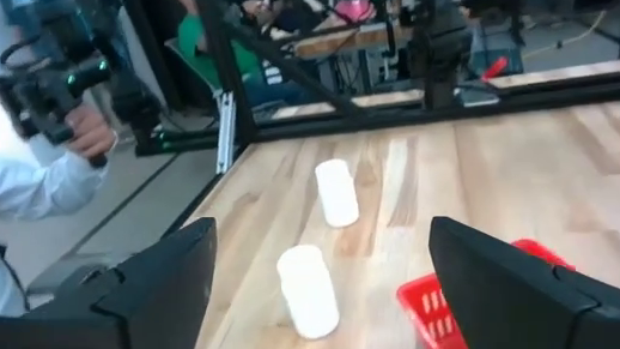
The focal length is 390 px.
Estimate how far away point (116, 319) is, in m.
0.057
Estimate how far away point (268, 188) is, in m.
0.585
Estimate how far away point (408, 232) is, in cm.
42.0
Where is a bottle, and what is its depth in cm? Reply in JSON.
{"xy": [302, 269], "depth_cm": 30.3}
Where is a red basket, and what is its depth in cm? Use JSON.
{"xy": [419, 294], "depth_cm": 27.9}
